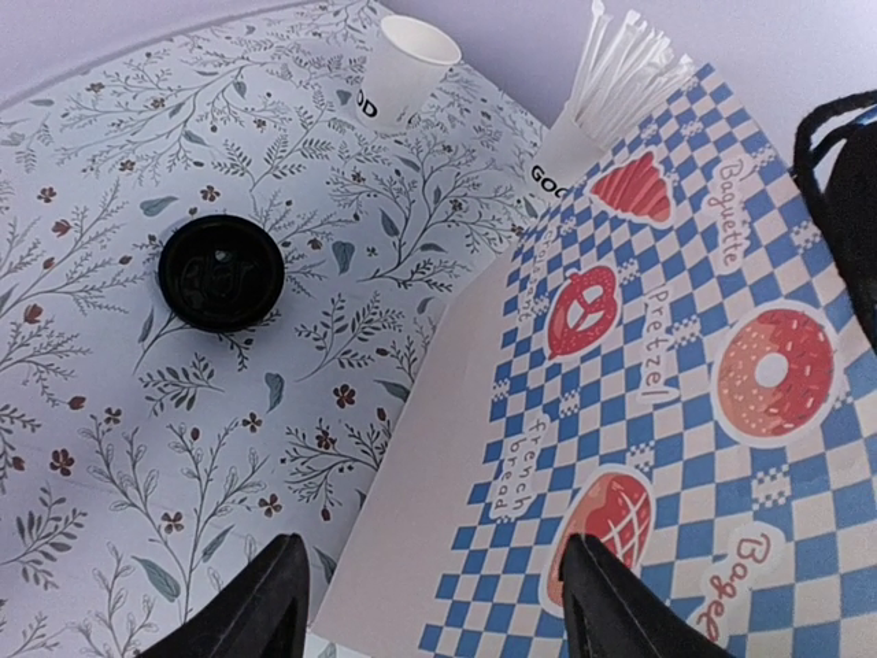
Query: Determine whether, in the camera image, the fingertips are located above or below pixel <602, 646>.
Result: Above
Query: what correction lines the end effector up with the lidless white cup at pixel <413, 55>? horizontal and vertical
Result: 2.2 cm left, then 14.4 cm up
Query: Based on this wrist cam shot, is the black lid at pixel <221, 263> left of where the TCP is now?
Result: Yes
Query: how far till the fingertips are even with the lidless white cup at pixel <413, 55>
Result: 38.9 cm
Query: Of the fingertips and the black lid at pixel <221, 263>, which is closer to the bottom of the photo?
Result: The fingertips
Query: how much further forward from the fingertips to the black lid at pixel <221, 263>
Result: 23.9 cm
